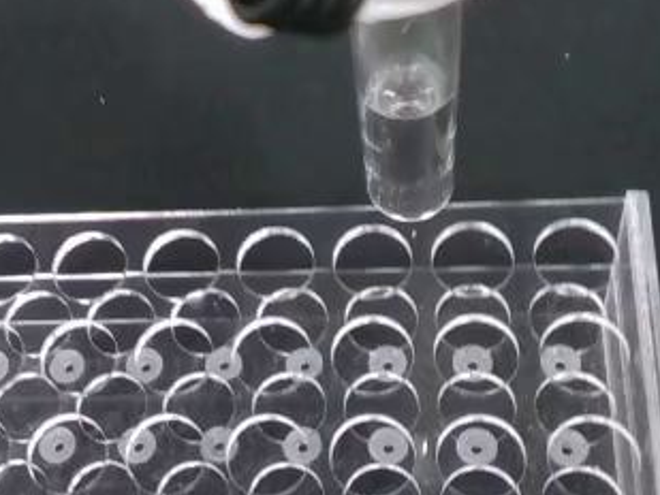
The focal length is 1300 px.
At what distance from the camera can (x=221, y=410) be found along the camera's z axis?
0.370m

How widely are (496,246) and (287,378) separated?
0.072 meters

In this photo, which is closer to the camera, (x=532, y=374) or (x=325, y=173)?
(x=532, y=374)

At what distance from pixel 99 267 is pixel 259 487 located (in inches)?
3.33

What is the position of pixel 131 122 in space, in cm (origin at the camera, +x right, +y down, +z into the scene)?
(-6.5, -4.1, 42.3)

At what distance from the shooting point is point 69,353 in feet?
1.251

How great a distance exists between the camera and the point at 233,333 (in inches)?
14.98

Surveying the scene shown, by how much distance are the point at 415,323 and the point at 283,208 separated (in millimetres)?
58

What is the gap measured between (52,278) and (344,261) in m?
0.089

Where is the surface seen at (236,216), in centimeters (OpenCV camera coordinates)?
(-2.9, -0.9, 39.8)

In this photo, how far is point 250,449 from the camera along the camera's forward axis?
0.364m

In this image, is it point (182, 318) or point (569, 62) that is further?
point (569, 62)

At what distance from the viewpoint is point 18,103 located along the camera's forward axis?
43.0 centimetres

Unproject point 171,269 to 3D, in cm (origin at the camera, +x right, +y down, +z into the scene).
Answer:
(-4.8, 0.7, 39.1)

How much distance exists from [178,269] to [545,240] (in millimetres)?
108

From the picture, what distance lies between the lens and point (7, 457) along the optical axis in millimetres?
369

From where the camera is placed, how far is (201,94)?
0.426 m

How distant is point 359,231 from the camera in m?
0.389

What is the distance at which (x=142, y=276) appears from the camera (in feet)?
1.283

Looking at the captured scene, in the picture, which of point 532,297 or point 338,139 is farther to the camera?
point 338,139

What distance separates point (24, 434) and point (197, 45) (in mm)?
144
